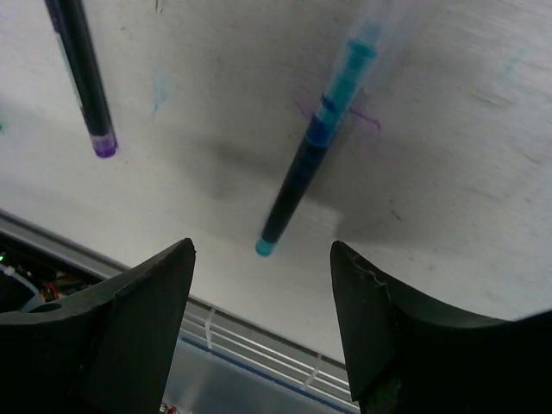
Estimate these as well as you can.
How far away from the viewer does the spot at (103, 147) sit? About 15.8 cm.
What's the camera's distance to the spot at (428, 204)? About 12.4 cm.
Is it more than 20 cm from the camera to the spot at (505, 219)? No.
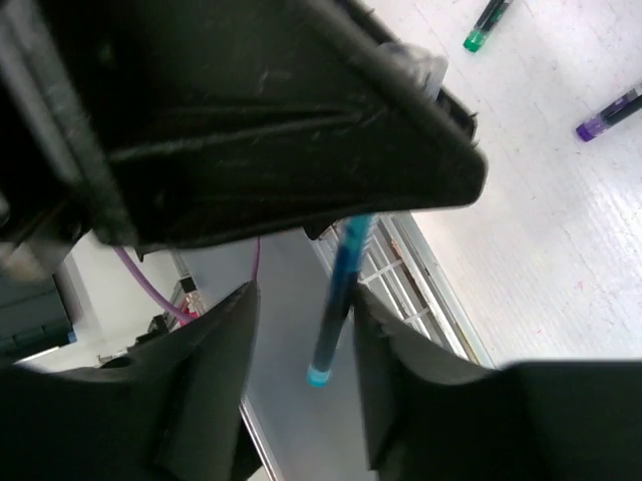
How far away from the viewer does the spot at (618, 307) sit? About 21.2 cm.
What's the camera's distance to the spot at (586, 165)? About 20.5 cm.
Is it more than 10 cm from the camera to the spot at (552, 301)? Yes.
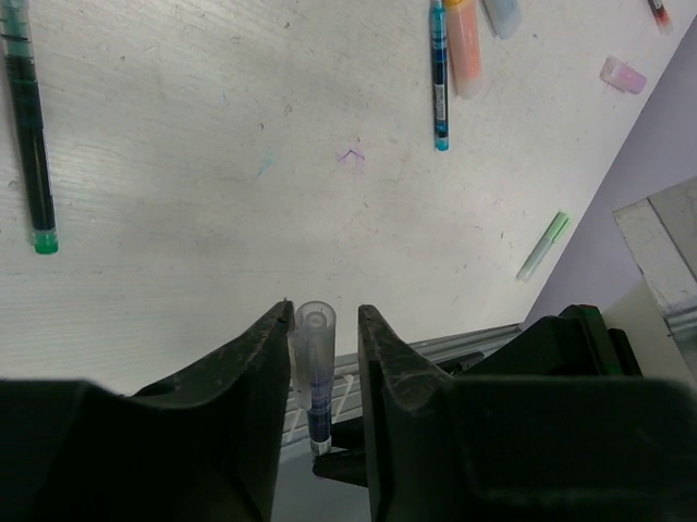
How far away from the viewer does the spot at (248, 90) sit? About 23.4 cm.
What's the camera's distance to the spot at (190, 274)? About 26.6 cm.
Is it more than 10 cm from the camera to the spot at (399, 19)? Yes.
